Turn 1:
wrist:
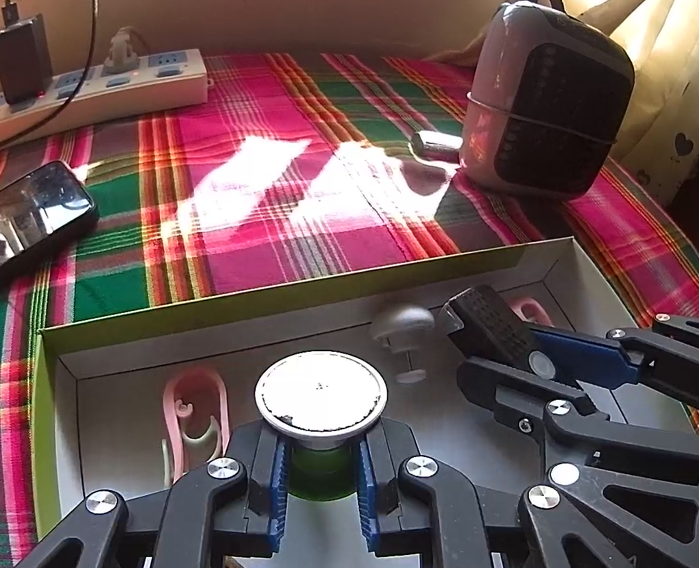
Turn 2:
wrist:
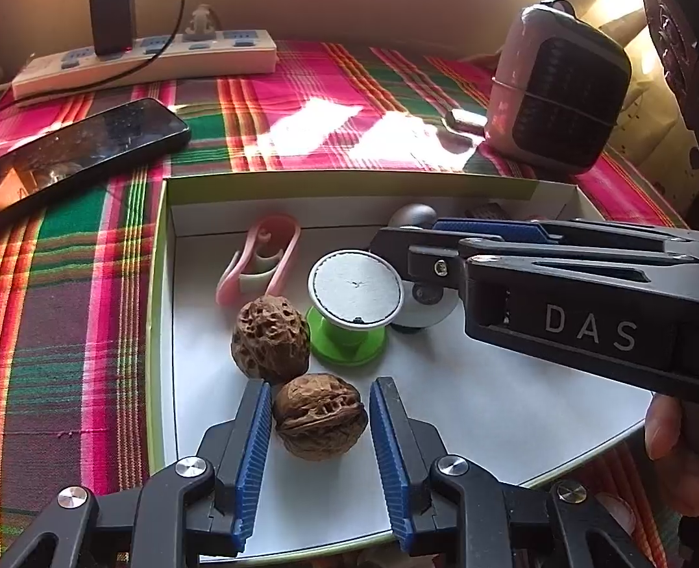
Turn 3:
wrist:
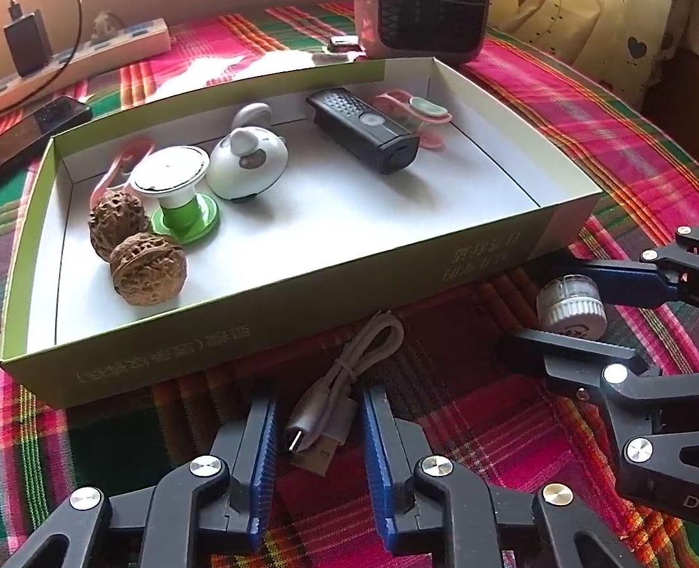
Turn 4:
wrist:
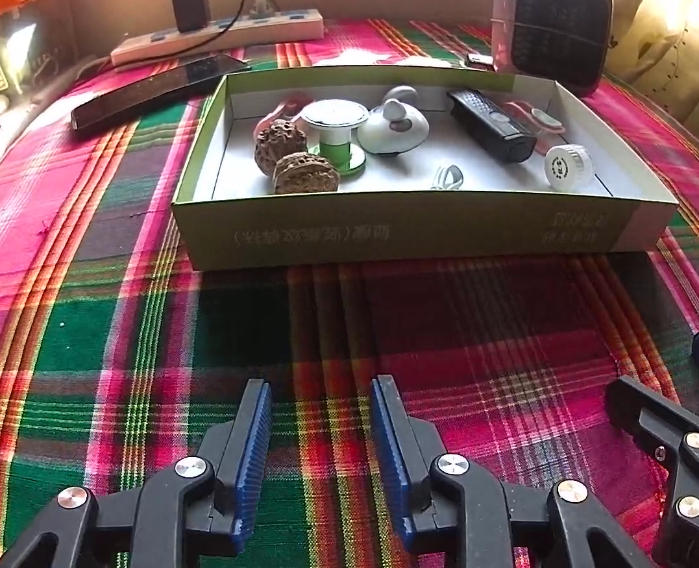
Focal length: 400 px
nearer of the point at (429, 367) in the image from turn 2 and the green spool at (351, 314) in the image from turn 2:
The green spool at (351, 314) in the image from turn 2.
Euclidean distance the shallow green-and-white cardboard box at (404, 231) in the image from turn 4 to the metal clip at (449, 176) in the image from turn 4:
7.1 cm.
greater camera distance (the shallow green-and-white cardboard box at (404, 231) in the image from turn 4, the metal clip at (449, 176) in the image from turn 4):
The metal clip.
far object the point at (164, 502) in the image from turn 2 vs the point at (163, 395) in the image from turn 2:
The point at (163, 395) in the image from turn 2.
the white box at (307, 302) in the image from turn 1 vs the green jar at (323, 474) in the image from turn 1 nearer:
The green jar.
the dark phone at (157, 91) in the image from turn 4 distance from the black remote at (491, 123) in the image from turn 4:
25.6 cm.
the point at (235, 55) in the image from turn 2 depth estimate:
29.9 cm.
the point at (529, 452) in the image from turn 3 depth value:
11.8 cm.
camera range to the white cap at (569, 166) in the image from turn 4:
18.8 cm.
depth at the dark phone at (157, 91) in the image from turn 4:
27.3 cm.
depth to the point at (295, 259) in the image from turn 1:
18.6 cm.
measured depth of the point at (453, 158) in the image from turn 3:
21.2 cm.
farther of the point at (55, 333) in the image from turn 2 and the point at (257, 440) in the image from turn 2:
The point at (55, 333) in the image from turn 2.
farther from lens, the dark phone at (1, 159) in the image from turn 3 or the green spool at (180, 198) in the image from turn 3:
The dark phone.
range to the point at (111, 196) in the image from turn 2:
18.7 cm.
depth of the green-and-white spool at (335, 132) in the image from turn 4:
18.7 cm.
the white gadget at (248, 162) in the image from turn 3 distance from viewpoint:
17.0 cm.
